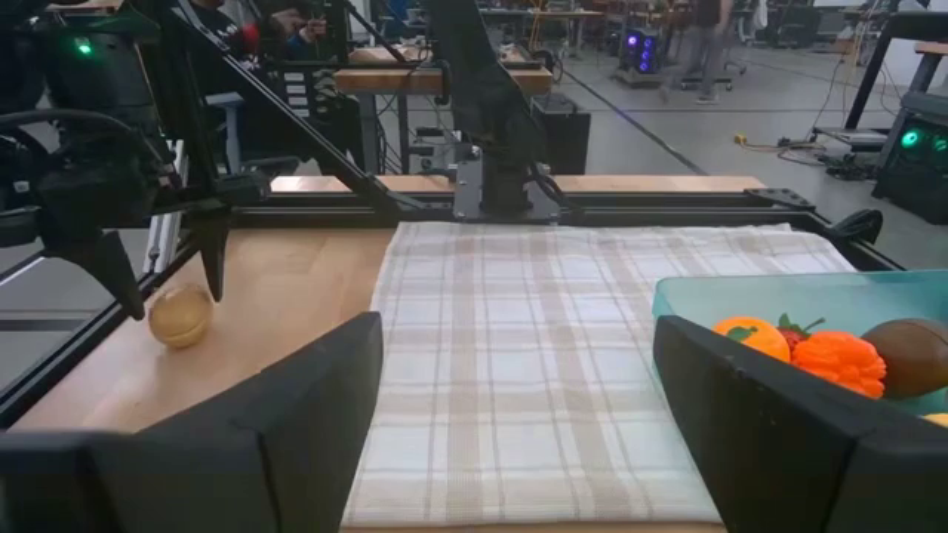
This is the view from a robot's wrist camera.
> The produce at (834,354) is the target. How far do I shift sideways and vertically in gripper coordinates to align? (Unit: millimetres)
right 225 mm / down 108 mm
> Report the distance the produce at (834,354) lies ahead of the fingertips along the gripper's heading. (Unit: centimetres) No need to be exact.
17 cm
